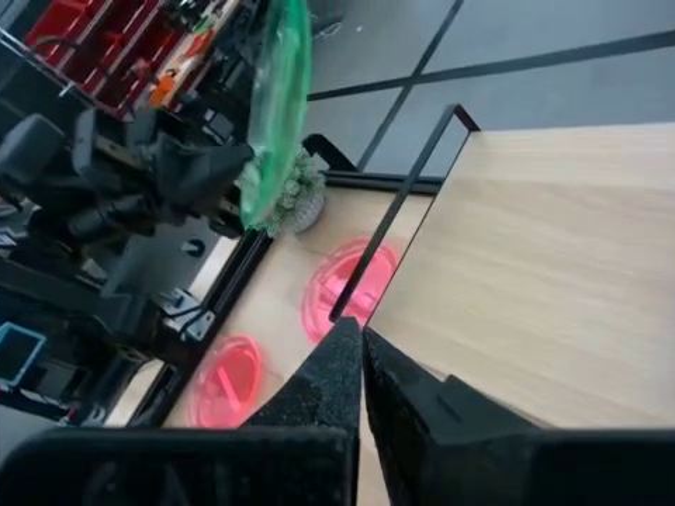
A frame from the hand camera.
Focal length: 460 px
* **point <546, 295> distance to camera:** 27.6 cm
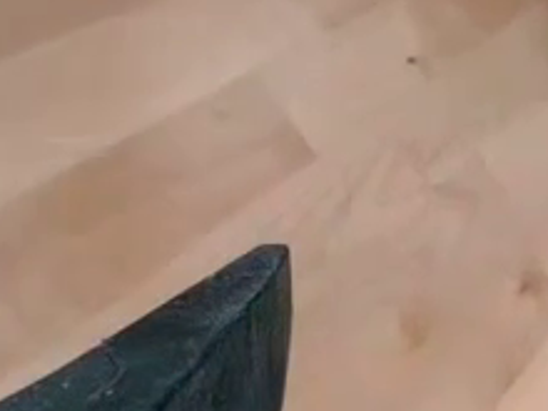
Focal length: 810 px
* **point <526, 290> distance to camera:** 39.7 cm
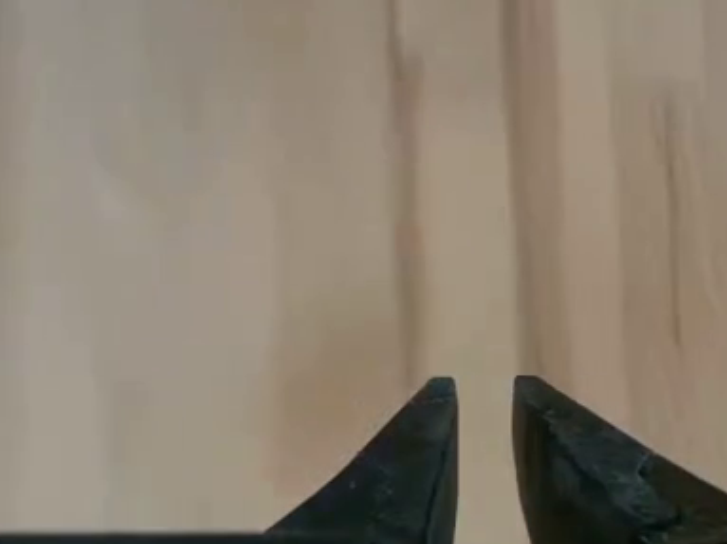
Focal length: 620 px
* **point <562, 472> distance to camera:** 7.2 cm
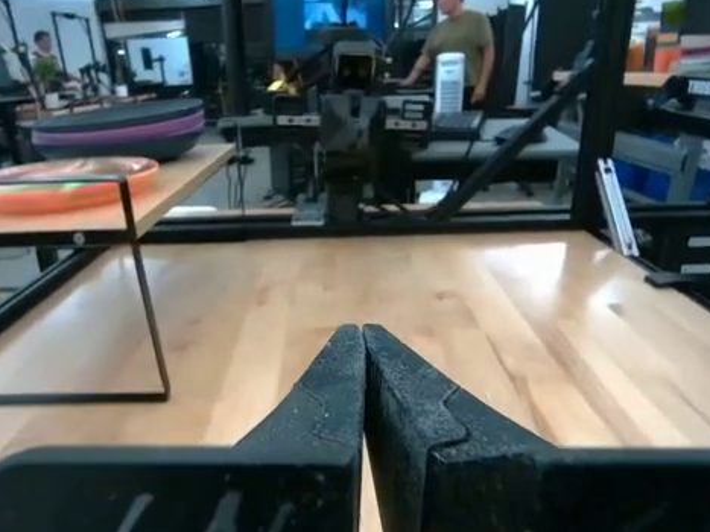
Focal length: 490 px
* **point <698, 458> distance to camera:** 3.7 cm
